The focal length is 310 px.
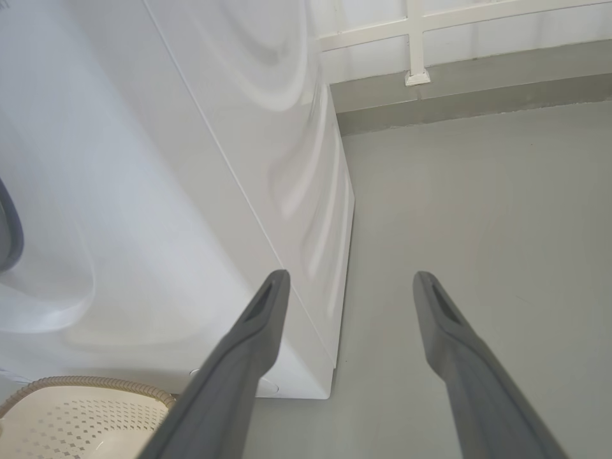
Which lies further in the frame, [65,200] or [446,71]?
[446,71]

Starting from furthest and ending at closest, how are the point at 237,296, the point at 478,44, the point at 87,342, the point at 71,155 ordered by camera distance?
the point at 478,44
the point at 87,342
the point at 237,296
the point at 71,155

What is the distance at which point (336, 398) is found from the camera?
0.350 m

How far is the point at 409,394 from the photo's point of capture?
32.7 centimetres

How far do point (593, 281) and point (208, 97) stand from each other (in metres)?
0.450

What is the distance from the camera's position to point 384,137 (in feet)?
2.056

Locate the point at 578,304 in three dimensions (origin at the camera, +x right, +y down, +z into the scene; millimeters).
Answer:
(317, 88, 326)

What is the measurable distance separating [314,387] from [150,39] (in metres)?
0.298

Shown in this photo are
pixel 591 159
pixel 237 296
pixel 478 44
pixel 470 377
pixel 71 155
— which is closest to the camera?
pixel 470 377

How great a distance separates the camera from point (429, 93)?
0.603 metres

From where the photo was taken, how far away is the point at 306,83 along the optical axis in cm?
31.2

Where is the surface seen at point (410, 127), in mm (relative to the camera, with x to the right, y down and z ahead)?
(215, -210, 622)

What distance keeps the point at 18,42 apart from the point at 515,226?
0.502 metres

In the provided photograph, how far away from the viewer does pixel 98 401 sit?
327 mm

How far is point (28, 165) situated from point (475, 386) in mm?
208

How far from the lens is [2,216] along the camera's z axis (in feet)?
0.647

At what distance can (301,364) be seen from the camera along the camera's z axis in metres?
0.264

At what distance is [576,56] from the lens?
0.549 m

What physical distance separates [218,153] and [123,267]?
9.1 cm

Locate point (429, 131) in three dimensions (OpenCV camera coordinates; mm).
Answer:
(246, -195, 598)

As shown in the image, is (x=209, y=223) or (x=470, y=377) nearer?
(x=470, y=377)

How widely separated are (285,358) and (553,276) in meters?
0.341

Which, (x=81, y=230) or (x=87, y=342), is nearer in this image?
(x=81, y=230)
